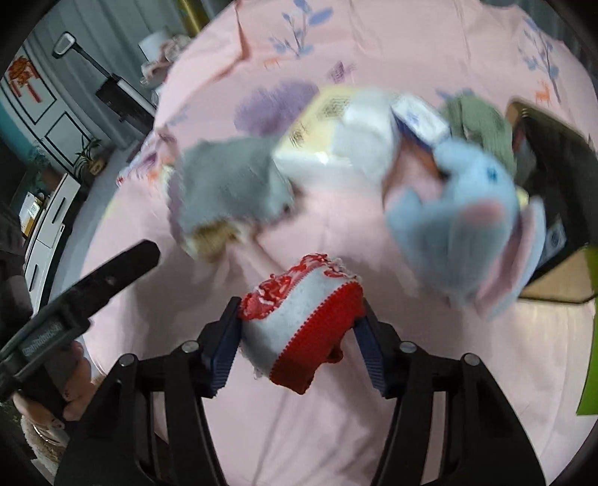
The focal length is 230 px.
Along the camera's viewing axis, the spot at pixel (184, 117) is 34.7 centimetres out.
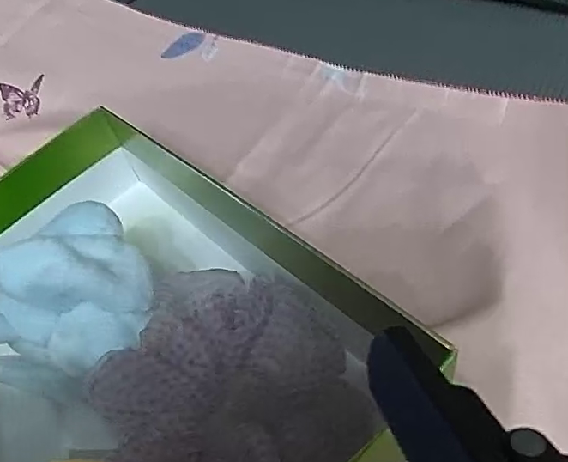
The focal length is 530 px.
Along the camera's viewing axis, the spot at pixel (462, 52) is 41.0 centimetres out.
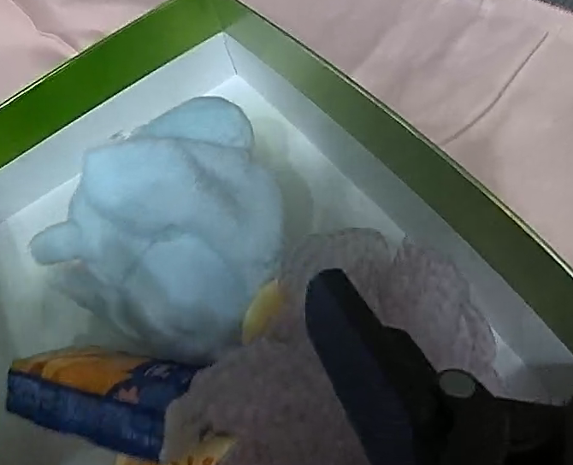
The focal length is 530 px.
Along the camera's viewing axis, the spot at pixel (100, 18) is 36.2 centimetres out.
